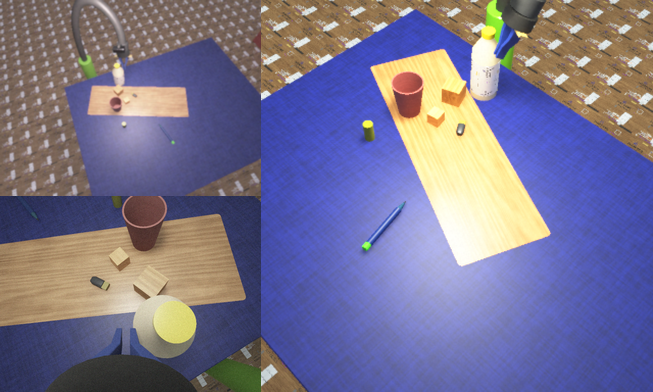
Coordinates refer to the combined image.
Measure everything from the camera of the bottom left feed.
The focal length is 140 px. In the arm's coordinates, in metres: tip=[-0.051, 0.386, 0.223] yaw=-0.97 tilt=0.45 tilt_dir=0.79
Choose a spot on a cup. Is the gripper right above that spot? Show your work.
Cup: at (144, 216)
Spot straight below the gripper: (134, 334)
Error right in the image ≈ 0.024 m
Error up in the image ≈ 0.232 m
Image right, in the arm's axes = (cos(yaw), sin(yaw)) = (cos(-0.97), sin(-0.97)) = (0.565, -0.825)
Image up, in the arm's axes = (-sin(yaw), cos(yaw)) = (0.825, 0.565)
Move = error right · image right + error up · image up = 0.024 · (0.565, -0.825) + 0.232 · (0.825, 0.565) = (0.205, 0.111) m
New position = tip + move = (-0.051, 0.386) + (0.205, 0.111) = (0.154, 0.497) m
Length of the move = √(0.205² + 0.111²) = 0.233 m
Lined up (within 0.02 m)? 0.233 ≥ 0.02, so no
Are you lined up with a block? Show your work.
Block: at (150, 283)
Spot straight below the gripper: (134, 334)
Error right in the image ≈ 0.031 m
Error up in the image ≈ 0.088 m
Image right, in the arm's axes = (cos(yaw), sin(yaw)) = (cos(-0.97), sin(-0.97)) = (0.565, -0.825)
Image up, in the arm's axes = (-sin(yaw), cos(yaw)) = (0.825, 0.565)
Move = error right · image right + error up · image up = 0.031 · (0.565, -0.825) + 0.088 · (0.825, 0.565) = (0.090, 0.024) m
New position = tip + move = (-0.051, 0.386) + (0.090, 0.024) = (0.039, 0.410) m
Length of the move = √(0.090² + 0.024²) = 0.093 m
Lined up (within 0.02 m)? 0.093 ≥ 0.02, so no
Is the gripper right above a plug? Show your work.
Plug: at (100, 283)
Spot straight below the gripper: (134, 334)
Error right in the image ≈ -0.068 m
Error up in the image ≈ 0.101 m
Image right, in the arm's axes = (cos(yaw), sin(yaw)) = (cos(-0.97), sin(-0.97)) = (0.565, -0.825)
Image up, in the arm's axes = (-sin(yaw), cos(yaw)) = (0.825, 0.565)
Move = error right · image right + error up · image up = -0.068 · (0.565, -0.825) + 0.101 · (0.825, 0.565) = (0.045, 0.113) m
New position = tip + move = (-0.051, 0.386) + (0.045, 0.113) = (-0.006, 0.499) m
Length of the move = √(0.045² + 0.113²) = 0.122 m
Lined up (within 0.02 m)? 0.122 ≥ 0.02, so no
